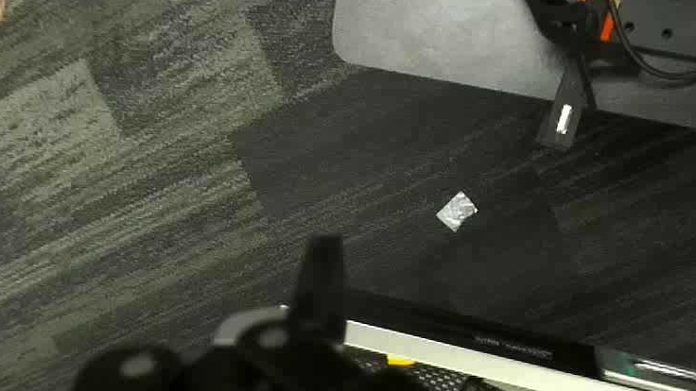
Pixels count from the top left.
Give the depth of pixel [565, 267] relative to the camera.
Approximately 1320 mm.
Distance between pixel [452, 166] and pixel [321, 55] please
Approximately 344 mm.
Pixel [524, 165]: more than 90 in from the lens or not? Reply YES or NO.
NO.
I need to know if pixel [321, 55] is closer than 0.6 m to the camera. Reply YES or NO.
NO.
